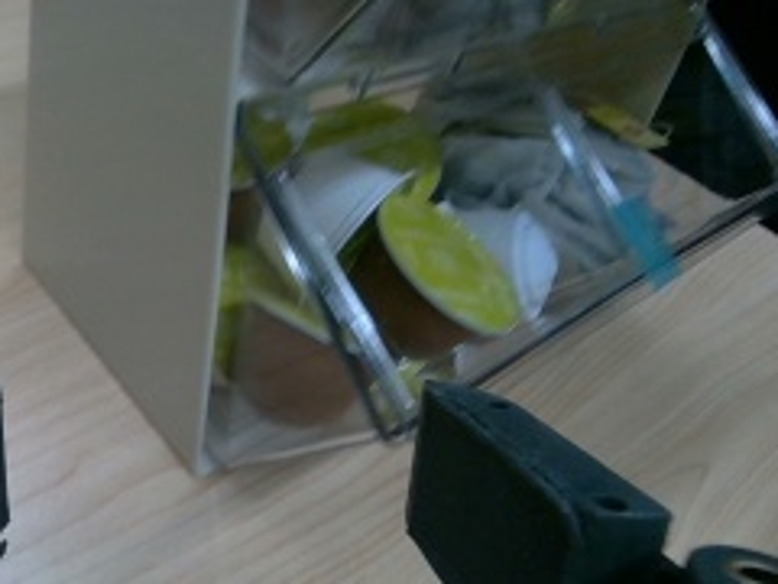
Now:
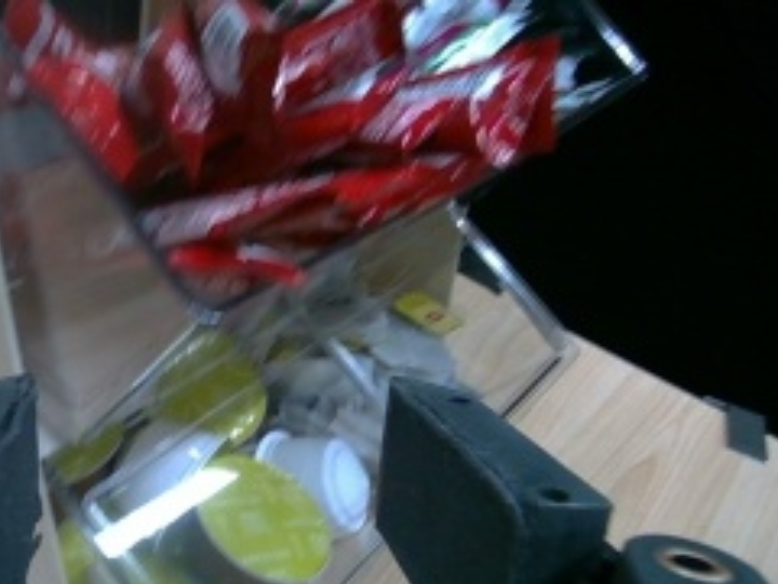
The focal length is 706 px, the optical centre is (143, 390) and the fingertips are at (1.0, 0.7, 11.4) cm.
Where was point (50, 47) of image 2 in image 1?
out of view
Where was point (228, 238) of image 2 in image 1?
out of view
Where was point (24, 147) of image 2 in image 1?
out of view
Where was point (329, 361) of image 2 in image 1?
[519, 141]
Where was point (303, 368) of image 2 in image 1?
[485, 147]
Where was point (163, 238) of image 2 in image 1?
out of view
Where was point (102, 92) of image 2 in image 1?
out of view
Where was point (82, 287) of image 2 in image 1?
out of view
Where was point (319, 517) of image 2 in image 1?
[506, 282]
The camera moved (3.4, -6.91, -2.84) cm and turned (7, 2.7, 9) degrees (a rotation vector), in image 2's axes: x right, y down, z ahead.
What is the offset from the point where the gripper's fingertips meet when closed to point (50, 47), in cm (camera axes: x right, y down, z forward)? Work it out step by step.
In image 1: out of view, so can't triangulate
Depth by eye: about 16.1 cm
Right of the camera = (x - centre x) * depth / focal length = (50 - 143) * 16.1 / 706 = -2.1 cm
Down from the camera = (y - centre y) * depth / focal length = (47 - 390) * 16.1 / 706 = -7.8 cm
Offset = (right, down, depth) - fingertips = (-2.1, -7.8, 16.1) - (1.0, 0.7, 11.4) = (-3.1, -8.5, 4.7) cm
Between the fingers? no
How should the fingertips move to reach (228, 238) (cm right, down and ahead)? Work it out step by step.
In image 1: out of view, so can't triangulate
Depth by eye: about 13.7 cm
Right of the camera = (x - centre x) * depth / focal length = (228 - 143) * 13.7 / 706 = 1.6 cm
Down from the camera = (y - centre y) * depth / focal length = (238 - 390) * 13.7 / 706 = -2.9 cm
Offset = (right, down, depth) - fingertips = (1.6, -2.9, 13.7) - (1.0, 0.7, 11.4) = (0.6, -3.6, 2.3) cm
Between the fingers? no
